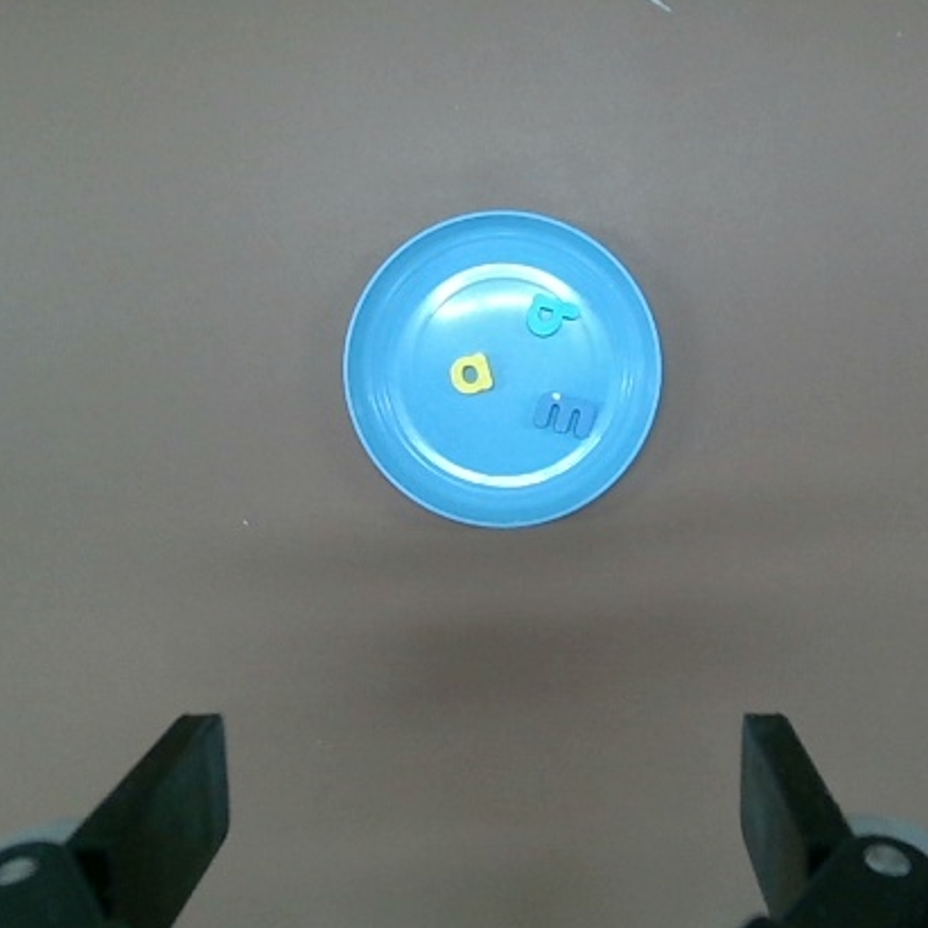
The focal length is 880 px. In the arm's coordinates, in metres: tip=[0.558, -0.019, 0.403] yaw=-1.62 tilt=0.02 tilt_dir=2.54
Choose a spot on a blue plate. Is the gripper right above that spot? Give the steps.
Blue plate: pixel (502, 346)
Where the gripper would land: (533, 434)
Offset right in the picture ≈ -0.019 m
Offset up in the picture ≈ 0.056 m
Picture right, in the arm's axes = (cos(yaw), sin(yaw)) = (cos(-1.62), sin(-1.62)) = (-0.049, -0.999)
Picture up, in the arm's axes = (-sin(yaw), cos(yaw)) = (0.999, -0.049)
Move = offset right × picture right + offset up × picture up = -0.019 × (-0.049, -0.999) + 0.056 × (0.999, -0.049) = (0.057, 0.016) m
New position = tip + move = (0.558, -0.019) + (0.057, 0.016) = (0.615, -0.003) m
Distance to move = √(0.057² + 0.016²) = 0.059 m
Lined up (within 0.02 m)? 0.059 ≥ 0.02, so no
